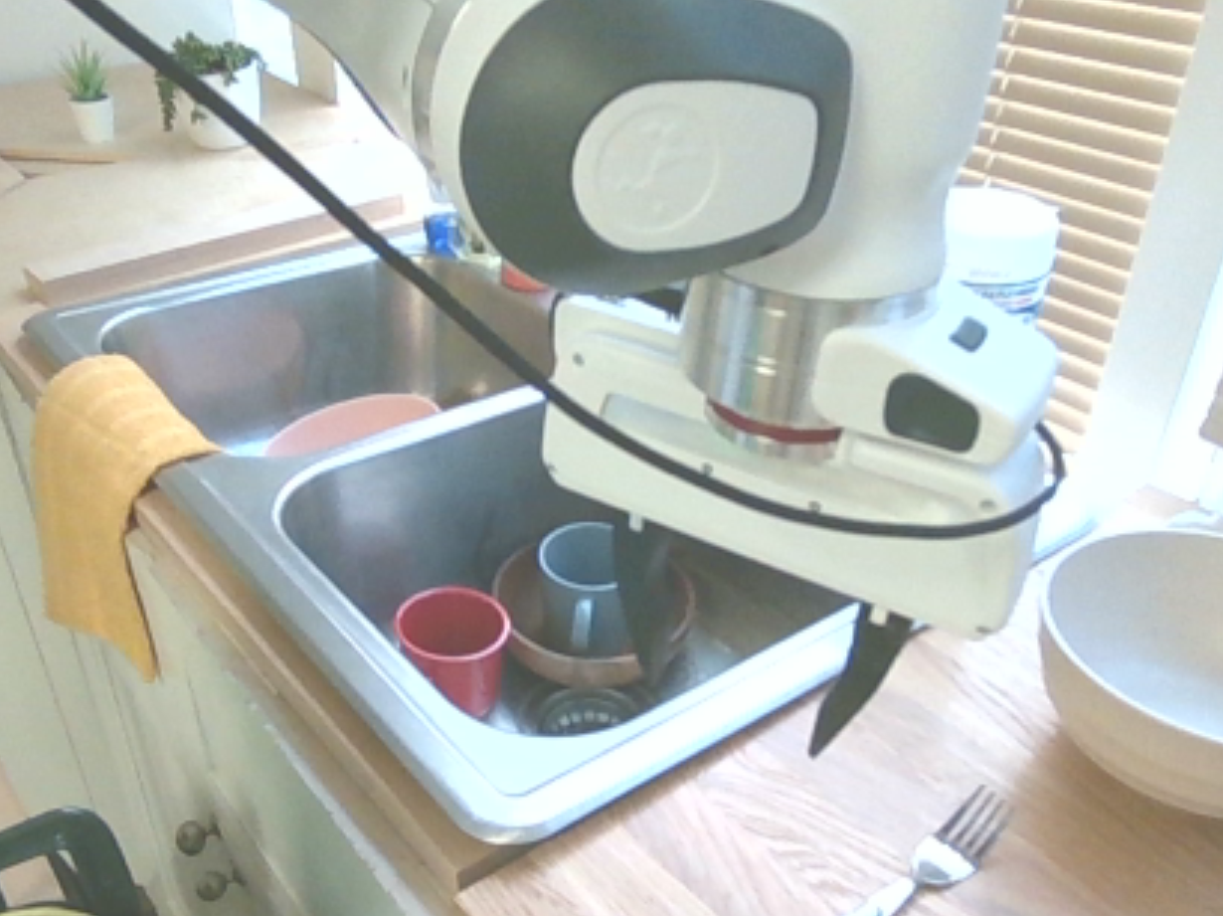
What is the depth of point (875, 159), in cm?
33.8
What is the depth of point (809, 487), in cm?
42.9
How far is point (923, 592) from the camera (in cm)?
42.3
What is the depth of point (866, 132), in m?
0.333
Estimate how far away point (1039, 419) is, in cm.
37.0
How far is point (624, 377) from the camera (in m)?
0.450
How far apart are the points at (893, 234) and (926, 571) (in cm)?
12.2
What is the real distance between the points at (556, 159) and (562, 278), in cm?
3.8
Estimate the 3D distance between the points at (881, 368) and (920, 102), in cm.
7.8
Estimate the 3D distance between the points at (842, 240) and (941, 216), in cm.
3.6
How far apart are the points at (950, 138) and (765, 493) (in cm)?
14.2
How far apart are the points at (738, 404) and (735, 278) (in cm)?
4.3
